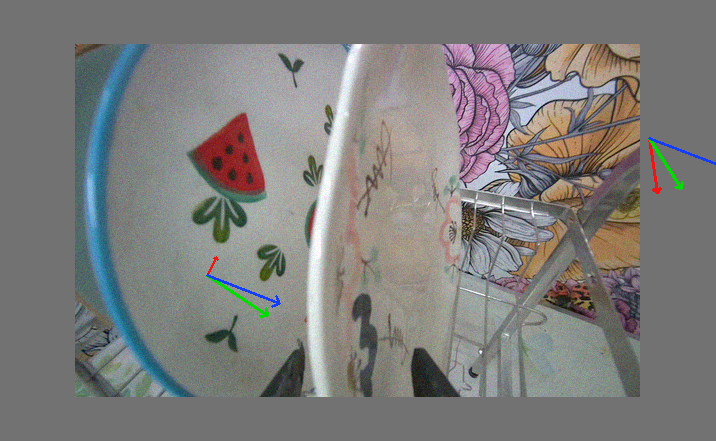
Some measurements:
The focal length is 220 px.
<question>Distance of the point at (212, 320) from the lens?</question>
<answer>0.09 m</answer>
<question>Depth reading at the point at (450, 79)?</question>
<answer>0.39 m</answer>
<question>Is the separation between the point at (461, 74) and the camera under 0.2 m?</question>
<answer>no</answer>
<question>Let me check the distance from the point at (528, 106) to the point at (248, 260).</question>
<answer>0.44 m</answer>
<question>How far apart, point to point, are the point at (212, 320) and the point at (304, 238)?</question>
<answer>0.06 m</answer>
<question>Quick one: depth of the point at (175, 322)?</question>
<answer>0.07 m</answer>
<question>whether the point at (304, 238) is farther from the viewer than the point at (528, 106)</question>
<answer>no</answer>
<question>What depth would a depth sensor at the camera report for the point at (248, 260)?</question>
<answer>0.10 m</answer>
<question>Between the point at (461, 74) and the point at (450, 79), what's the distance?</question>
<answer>0.02 m</answer>
